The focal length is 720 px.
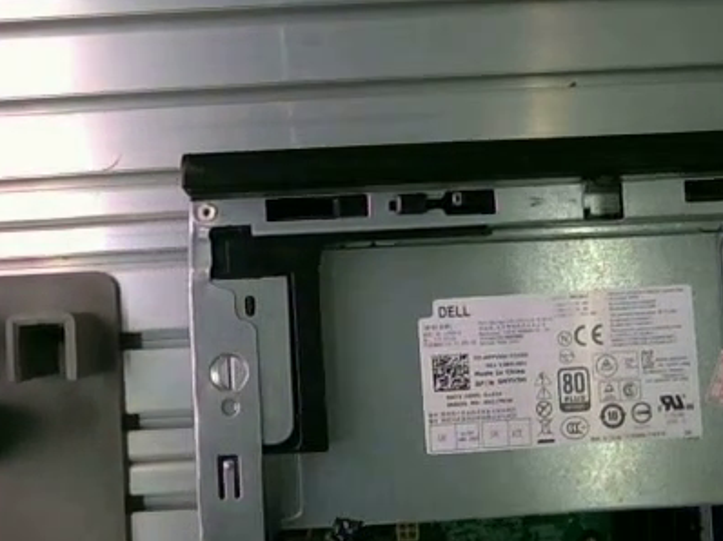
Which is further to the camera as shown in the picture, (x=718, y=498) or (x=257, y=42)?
(x=257, y=42)

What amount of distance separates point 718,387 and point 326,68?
23.3 centimetres

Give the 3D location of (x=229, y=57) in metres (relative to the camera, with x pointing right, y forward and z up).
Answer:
(-0.066, 0.355, 0.106)

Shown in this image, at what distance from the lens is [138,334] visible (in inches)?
13.48

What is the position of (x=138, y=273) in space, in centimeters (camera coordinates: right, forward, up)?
(-10.9, 34.4, -0.1)

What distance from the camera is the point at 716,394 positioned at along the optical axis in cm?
21.0

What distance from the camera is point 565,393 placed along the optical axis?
20.5cm

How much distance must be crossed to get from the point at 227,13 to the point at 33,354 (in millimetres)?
191

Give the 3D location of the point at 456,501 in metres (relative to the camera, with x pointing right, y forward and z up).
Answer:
(0.026, 0.199, -0.063)

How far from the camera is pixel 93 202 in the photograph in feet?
1.13

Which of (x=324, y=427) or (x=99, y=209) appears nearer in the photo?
(x=324, y=427)

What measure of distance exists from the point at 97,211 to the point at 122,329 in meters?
0.06

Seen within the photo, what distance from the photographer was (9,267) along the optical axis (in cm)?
33.7

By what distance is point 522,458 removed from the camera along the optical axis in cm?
20.2

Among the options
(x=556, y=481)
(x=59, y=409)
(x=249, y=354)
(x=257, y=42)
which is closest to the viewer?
(x=249, y=354)

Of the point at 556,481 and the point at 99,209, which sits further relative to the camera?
the point at 99,209

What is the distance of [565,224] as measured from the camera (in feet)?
0.66

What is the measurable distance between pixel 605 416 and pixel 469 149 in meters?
0.08

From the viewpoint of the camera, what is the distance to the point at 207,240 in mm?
185

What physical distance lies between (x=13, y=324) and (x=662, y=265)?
24.6cm

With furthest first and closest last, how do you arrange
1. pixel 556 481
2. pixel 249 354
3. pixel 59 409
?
pixel 59 409, pixel 556 481, pixel 249 354

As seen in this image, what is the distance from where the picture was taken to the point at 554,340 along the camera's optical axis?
0.20 m

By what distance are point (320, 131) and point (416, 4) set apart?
0.08m
